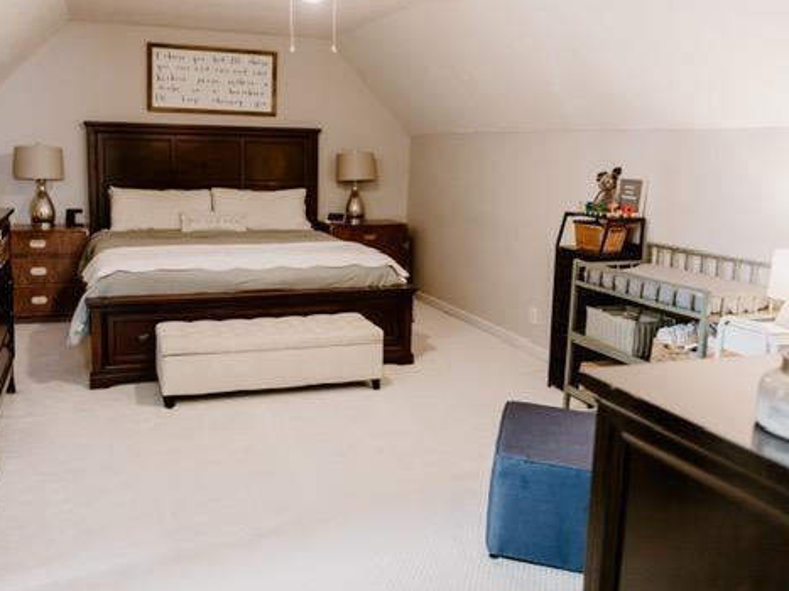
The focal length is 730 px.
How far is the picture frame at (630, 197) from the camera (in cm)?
411.7
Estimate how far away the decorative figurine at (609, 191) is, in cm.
418.4
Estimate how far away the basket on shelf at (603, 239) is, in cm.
397.3
